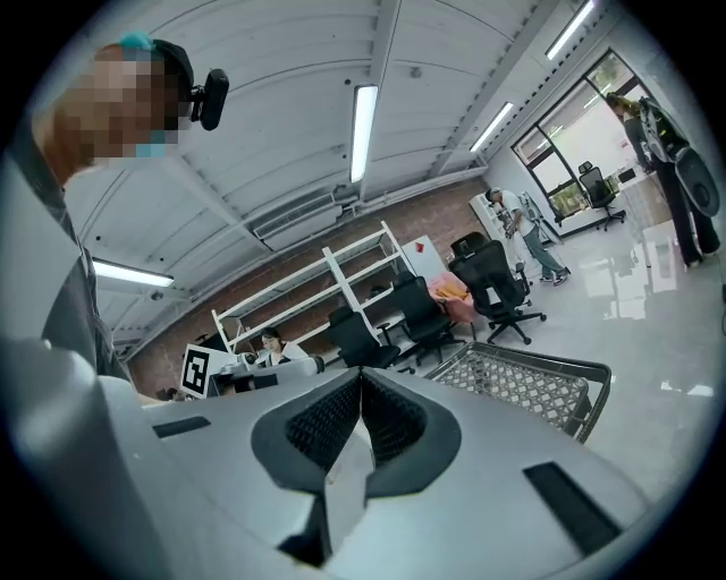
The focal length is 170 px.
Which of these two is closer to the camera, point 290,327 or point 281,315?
point 281,315

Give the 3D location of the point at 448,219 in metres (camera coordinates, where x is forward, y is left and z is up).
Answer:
(3.421, -1.872, 1.485)

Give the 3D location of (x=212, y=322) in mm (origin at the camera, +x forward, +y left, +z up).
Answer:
(2597, 2851, -680)

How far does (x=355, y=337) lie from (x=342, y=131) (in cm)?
248.3

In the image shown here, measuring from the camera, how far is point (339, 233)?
3.10m

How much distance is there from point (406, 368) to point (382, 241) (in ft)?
7.11

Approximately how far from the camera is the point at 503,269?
1.21 metres

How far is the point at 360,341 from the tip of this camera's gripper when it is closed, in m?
2.09

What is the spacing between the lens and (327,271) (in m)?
2.96

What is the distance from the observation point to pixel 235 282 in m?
2.76

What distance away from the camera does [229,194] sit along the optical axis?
5.131 feet

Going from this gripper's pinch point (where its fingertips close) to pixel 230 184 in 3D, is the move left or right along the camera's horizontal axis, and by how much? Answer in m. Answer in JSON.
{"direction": "left", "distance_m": 1.469}

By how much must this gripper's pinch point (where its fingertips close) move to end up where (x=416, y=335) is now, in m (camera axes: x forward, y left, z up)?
(1.727, -0.602, -0.501)

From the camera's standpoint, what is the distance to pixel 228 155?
1147 mm

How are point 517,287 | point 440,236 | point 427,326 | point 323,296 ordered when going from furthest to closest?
point 440,236 → point 323,296 → point 427,326 → point 517,287

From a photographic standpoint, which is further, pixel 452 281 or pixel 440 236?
pixel 440 236

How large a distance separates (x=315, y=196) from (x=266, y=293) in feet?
5.38

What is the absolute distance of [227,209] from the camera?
1599mm

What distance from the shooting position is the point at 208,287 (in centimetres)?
263.2

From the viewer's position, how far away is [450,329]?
231.6 cm

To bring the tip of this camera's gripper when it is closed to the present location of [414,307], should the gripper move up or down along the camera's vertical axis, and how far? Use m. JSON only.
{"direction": "down", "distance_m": 0.223}

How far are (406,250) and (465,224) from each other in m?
2.10

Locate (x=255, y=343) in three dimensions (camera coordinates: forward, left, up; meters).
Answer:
(2.634, 1.882, -1.005)

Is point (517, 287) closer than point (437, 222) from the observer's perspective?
Yes

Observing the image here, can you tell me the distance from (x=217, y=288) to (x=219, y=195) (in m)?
1.92

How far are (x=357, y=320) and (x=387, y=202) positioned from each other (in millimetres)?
2253

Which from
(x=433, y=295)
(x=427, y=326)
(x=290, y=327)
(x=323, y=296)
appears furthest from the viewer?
(x=290, y=327)
